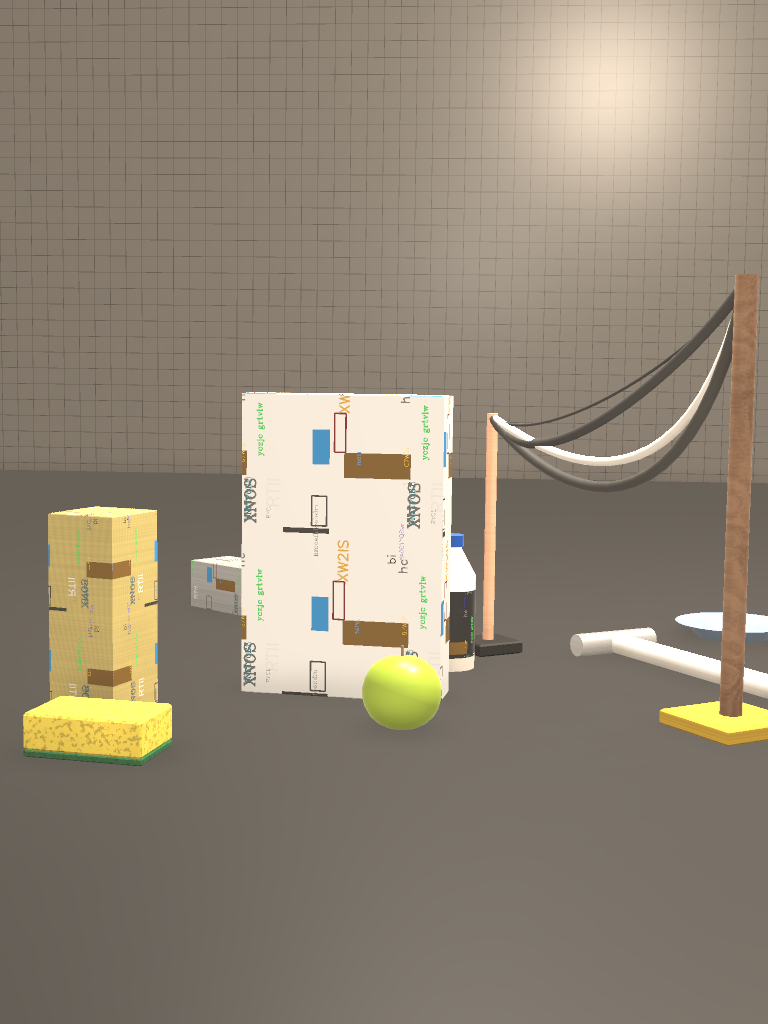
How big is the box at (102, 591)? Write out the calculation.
Physical size: about 17.6 cm
Opposite edges: (102, 507), (104, 698)
Apparent size = sqrt((104 - 102)^2 + (698 - 507)^2) = 191 px
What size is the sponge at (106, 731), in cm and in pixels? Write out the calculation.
Physical size: about 12.8 cm
Opposite edges: (23, 725), (171, 736)
Apparent size = sqrt((171 - 23)^2 + (736 - 725)^2) = 148 px
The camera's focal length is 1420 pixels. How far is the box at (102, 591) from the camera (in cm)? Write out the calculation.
Distance from the camera = focal length * physical size / apparent size = 1420 * 17.6 / 191 = 130.8 cm
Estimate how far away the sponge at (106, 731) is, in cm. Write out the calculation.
Distance from the camera = focal length * physical size / apparent size = 1420 * 12.8 / 148 = 122.8 cm
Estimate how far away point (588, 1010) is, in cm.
75.9
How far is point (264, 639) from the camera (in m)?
1.486
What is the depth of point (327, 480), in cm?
145.6
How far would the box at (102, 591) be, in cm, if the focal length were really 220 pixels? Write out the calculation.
Distance from the camera = focal length * physical size / apparent size = 220 * 17.6 / 191 = 20.3 cm
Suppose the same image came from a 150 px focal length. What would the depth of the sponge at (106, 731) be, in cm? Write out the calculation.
Distance from the camera = focal length * physical size / apparent size = 150 * 12.8 / 148 = 13.0 cm
